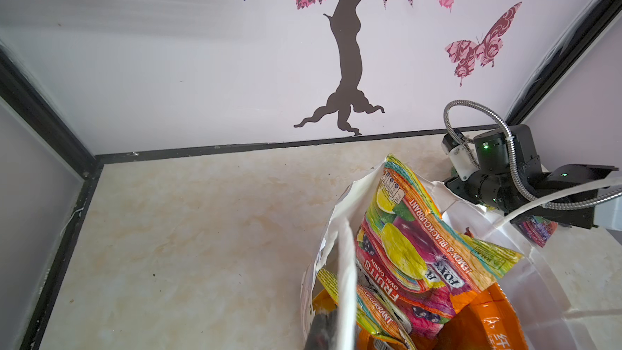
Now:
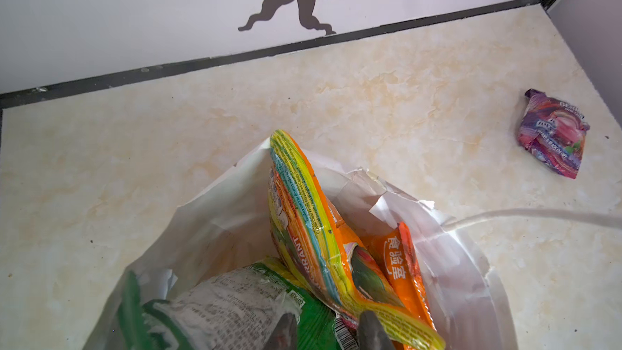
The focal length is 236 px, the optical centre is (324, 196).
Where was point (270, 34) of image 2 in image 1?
[314, 131]
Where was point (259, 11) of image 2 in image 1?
[311, 116]
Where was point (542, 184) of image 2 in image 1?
[543, 253]
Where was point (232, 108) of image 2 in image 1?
[285, 177]
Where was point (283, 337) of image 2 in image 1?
on the gripper
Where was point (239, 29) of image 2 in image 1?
[294, 126]
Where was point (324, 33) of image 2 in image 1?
[353, 134]
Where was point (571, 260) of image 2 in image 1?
[589, 324]
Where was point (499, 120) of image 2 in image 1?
hidden
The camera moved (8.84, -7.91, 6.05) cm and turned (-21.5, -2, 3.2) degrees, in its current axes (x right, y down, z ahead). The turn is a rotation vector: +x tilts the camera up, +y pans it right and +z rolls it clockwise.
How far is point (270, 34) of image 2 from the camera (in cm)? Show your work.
In image 1: (314, 131)
Lens distortion: small, but non-square pixels can throw off triangulation
Depth by eye ≈ 47.1 cm
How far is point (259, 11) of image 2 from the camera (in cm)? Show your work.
In image 1: (311, 116)
Lens distortion: small, but non-square pixels can throw off triangulation
Depth by eye ≈ 42.8 cm
